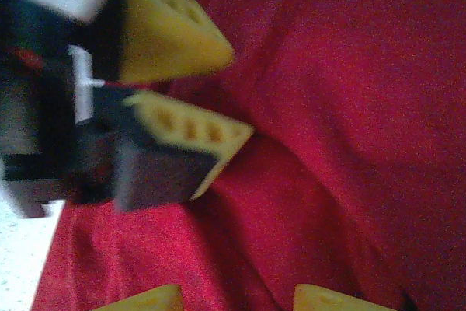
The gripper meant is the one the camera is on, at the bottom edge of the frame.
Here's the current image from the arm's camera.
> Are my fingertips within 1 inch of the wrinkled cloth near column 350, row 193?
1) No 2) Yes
1
